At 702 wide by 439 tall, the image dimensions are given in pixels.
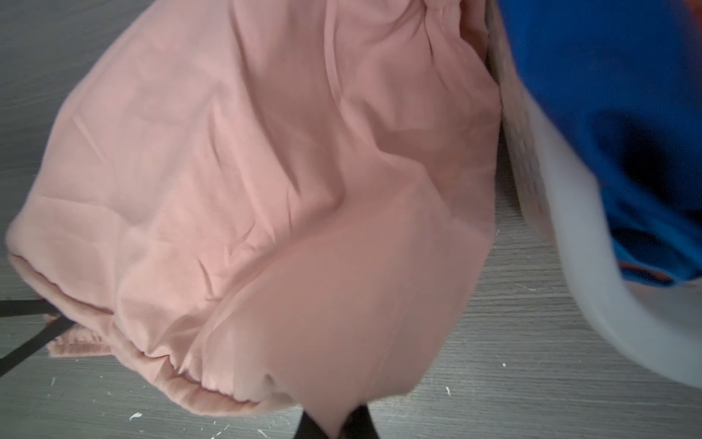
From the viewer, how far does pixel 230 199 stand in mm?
172

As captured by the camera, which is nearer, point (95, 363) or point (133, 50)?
point (133, 50)

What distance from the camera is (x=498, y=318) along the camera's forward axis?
17.1 centimetres

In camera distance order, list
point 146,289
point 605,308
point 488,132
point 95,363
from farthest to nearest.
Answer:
point 95,363
point 146,289
point 488,132
point 605,308

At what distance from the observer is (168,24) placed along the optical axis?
18.5 centimetres

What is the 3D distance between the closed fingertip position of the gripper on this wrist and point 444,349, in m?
0.12

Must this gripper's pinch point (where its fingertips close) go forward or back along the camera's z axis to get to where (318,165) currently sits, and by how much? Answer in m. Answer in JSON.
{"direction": "forward", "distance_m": 0.072}

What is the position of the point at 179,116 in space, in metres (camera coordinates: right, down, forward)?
(-0.117, -0.070, 0.179)

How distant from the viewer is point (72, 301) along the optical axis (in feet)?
0.68

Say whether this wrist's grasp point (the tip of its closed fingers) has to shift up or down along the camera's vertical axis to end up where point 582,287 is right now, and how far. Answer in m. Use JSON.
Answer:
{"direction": "up", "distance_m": 0.031}

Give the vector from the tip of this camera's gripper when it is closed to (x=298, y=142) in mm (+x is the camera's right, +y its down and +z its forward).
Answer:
(-27, -99, 71)

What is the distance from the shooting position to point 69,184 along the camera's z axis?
0.21 meters

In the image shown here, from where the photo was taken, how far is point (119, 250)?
0.636ft

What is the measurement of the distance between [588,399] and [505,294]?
77 millimetres

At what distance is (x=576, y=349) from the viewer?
0.528 ft

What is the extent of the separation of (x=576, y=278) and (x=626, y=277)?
1.6 cm

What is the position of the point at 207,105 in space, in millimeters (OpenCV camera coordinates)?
(-92, -74, 170)

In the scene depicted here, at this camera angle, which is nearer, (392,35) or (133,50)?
(392,35)

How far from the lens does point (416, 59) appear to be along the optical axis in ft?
0.54

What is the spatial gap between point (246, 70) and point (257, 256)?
4.61 inches

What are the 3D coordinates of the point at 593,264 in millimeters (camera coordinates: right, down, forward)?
(78, 13, 75)

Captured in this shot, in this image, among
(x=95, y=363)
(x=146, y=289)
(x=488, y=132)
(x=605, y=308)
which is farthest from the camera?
(x=95, y=363)

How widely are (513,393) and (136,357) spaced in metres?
0.28

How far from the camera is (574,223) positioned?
7.6 centimetres

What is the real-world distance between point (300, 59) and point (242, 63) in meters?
0.04

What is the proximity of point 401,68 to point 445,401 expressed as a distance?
0.22 m

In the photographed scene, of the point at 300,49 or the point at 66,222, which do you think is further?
the point at 66,222
